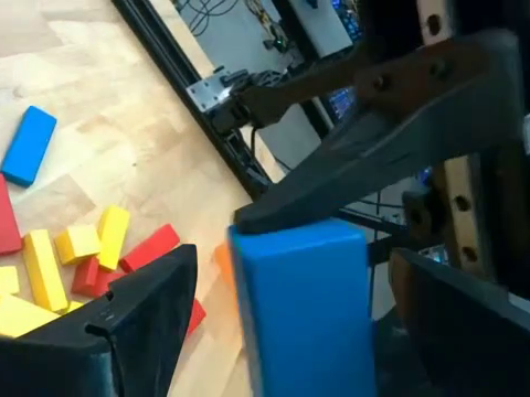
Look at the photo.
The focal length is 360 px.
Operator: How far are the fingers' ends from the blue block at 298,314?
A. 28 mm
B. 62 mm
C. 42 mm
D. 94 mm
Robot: A
